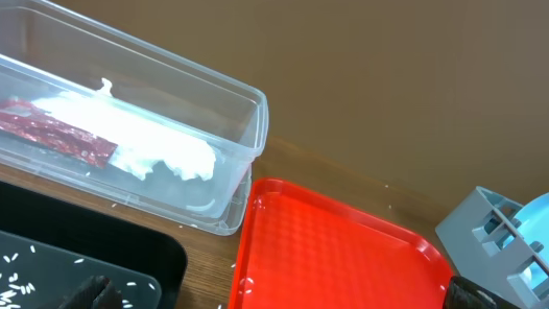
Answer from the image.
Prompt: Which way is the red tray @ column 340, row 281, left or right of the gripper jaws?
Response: right

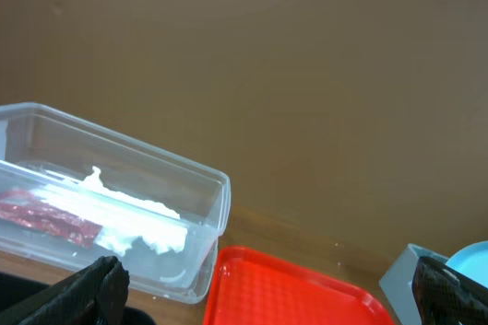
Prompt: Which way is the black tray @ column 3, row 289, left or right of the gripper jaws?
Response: left

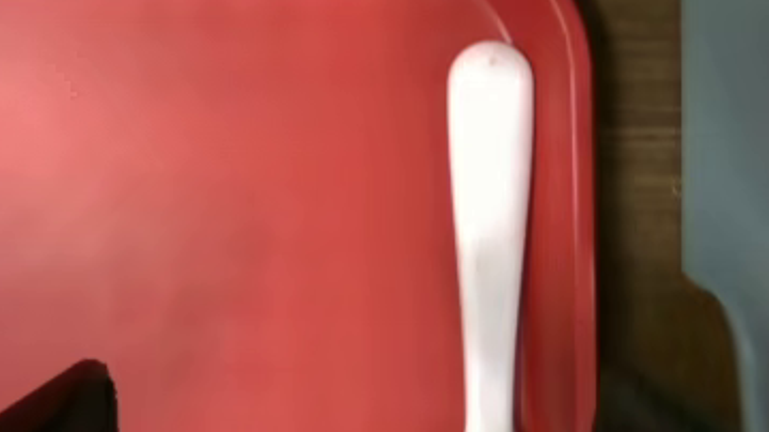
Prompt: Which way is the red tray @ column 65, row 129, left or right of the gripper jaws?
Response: left

